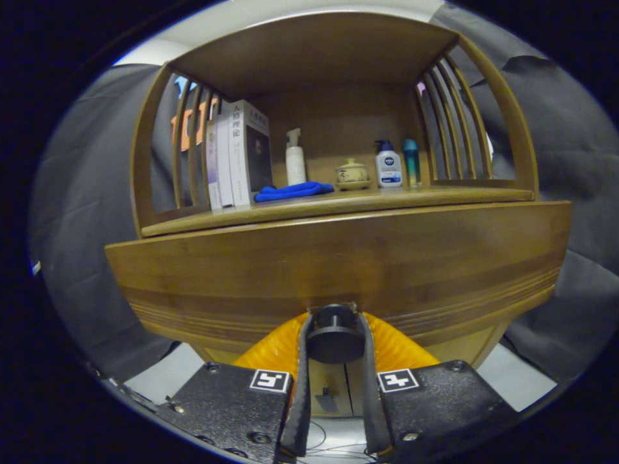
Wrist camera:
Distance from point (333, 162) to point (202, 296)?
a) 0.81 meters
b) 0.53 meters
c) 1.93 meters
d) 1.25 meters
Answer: b
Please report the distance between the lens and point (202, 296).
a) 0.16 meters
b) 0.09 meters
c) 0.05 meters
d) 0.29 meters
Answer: a
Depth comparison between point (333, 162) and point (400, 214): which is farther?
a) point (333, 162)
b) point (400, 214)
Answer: a
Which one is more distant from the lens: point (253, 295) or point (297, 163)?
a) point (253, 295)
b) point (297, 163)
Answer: b
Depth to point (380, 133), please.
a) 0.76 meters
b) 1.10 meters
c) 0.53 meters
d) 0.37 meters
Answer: c
